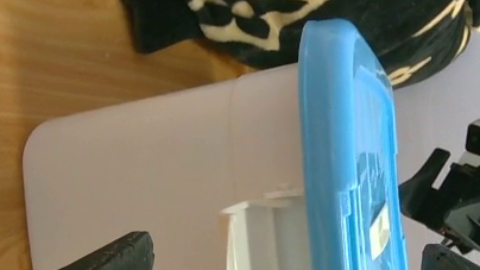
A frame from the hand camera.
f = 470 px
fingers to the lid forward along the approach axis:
6cm
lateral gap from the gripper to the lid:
2cm right
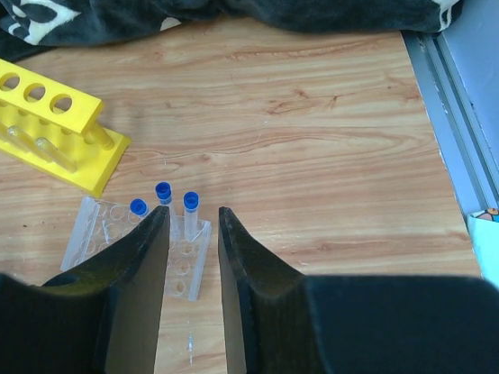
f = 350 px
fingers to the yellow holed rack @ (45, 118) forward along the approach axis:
17cm
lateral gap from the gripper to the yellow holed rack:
15cm left
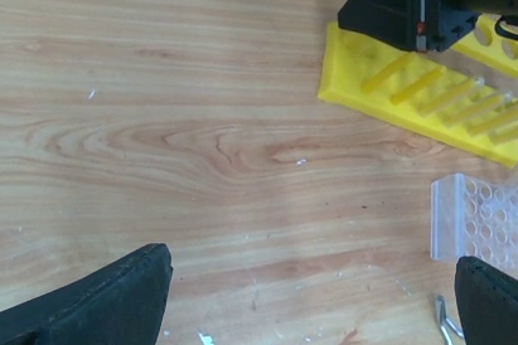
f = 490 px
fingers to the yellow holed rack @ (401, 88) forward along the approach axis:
29cm
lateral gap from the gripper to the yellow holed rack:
8cm right
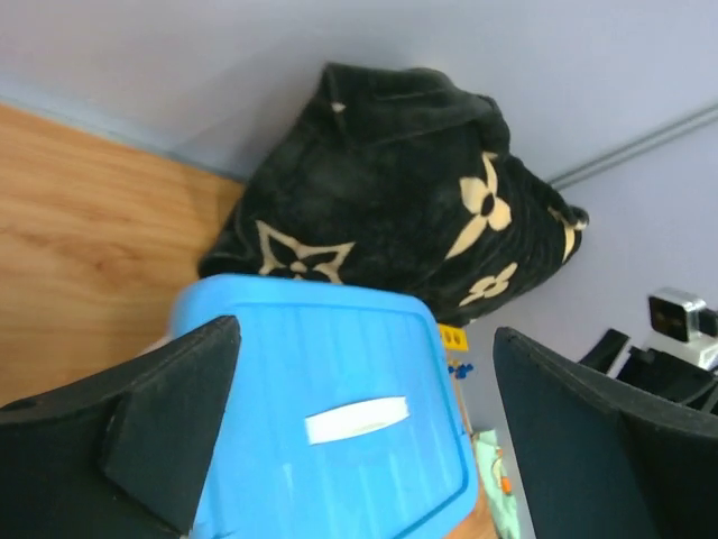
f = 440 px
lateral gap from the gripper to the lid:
4cm left
